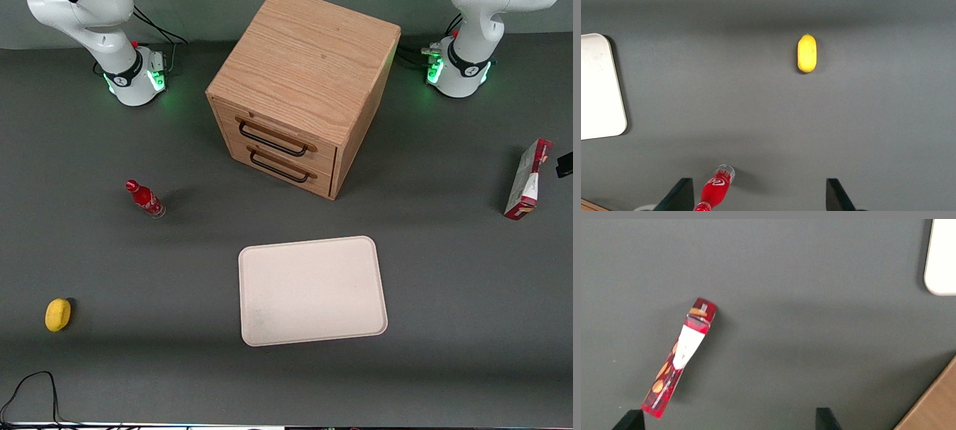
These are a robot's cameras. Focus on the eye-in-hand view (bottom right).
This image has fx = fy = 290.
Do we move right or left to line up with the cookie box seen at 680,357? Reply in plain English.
From the hand's current position, the cookie box seen at 680,357 is to the left.
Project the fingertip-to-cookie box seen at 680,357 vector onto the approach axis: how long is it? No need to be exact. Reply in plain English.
In the pointing direction, the distance still to close between the jaws and the cookie box seen at 680,357 is 31 cm.
